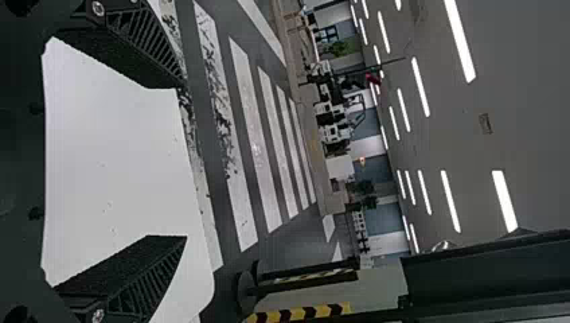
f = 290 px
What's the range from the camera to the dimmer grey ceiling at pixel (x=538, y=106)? 2.58 metres
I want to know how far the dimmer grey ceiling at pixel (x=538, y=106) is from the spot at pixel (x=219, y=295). 3.09 metres
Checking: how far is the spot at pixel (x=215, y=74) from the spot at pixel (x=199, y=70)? 0.30 metres
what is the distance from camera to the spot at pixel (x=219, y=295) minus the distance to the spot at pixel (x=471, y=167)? -2.43 metres
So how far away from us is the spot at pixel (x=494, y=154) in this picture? 3.57 metres
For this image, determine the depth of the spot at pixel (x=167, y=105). 0.57 metres
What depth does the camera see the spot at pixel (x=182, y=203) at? 0.54 metres
